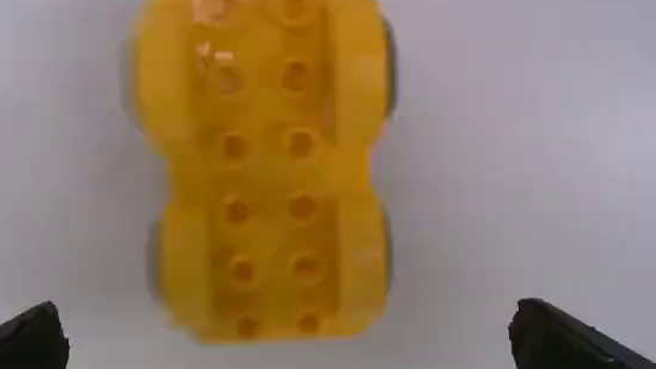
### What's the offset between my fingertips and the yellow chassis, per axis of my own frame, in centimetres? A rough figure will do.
1 centimeter to the left, 2 centimeters up and 3 centimeters forward.

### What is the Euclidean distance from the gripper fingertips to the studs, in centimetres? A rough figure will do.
3 centimeters.

